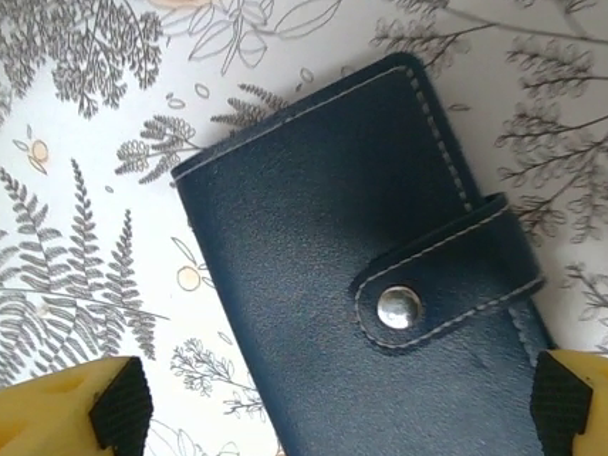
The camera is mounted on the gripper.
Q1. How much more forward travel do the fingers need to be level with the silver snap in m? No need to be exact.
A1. 0.03

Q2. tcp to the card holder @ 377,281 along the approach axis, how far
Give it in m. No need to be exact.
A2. 0.03

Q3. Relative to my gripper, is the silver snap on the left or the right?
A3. right

